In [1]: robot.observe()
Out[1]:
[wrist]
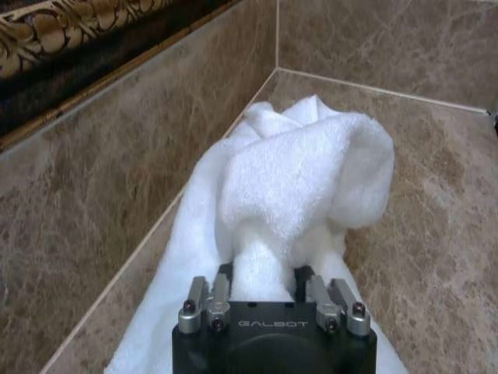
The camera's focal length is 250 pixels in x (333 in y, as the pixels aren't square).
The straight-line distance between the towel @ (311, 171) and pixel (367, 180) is 5.6 centimeters.
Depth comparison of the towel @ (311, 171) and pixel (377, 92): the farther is pixel (377, 92).
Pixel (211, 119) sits 33.3 centimeters from the camera.
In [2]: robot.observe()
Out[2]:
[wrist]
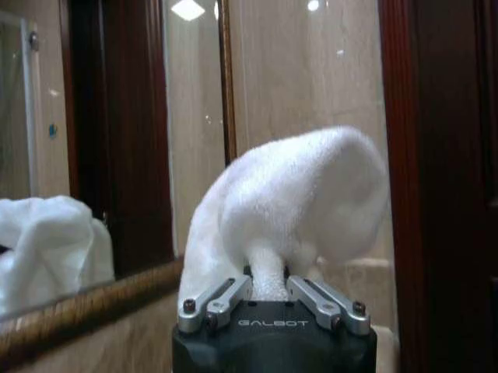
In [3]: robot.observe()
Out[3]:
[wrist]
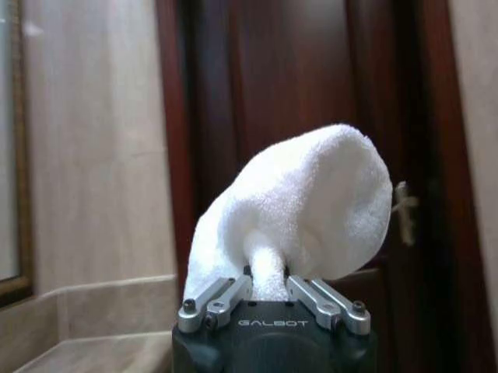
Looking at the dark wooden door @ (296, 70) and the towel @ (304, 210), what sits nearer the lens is the towel.
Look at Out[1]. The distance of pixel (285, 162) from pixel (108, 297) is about 18.4 centimeters.
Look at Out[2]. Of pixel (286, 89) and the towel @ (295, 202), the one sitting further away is pixel (286, 89).
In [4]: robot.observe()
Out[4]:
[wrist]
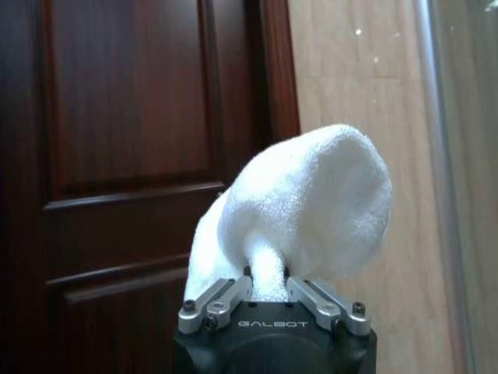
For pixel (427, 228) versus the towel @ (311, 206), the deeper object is pixel (427, 228).
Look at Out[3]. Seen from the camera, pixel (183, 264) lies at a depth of 73.1 centimeters.
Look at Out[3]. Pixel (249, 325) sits 13.1 centimeters from the camera.
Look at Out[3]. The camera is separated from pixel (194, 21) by 88.3 centimeters.
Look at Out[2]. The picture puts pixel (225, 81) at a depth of 68.6 centimeters.
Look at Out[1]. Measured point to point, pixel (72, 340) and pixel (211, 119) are 22.5 centimeters apart.
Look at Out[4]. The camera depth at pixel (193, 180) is 70.5 centimeters.
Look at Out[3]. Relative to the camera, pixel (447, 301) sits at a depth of 69.0 centimeters.
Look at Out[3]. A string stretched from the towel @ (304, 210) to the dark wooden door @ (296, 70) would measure 72.8 centimeters.
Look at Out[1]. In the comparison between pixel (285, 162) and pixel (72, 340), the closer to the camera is pixel (285, 162).
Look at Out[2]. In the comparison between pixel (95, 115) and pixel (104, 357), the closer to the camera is pixel (104, 357).
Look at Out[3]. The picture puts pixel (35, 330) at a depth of 69.6 centimeters.
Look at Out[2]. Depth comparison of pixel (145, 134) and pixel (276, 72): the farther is pixel (145, 134).
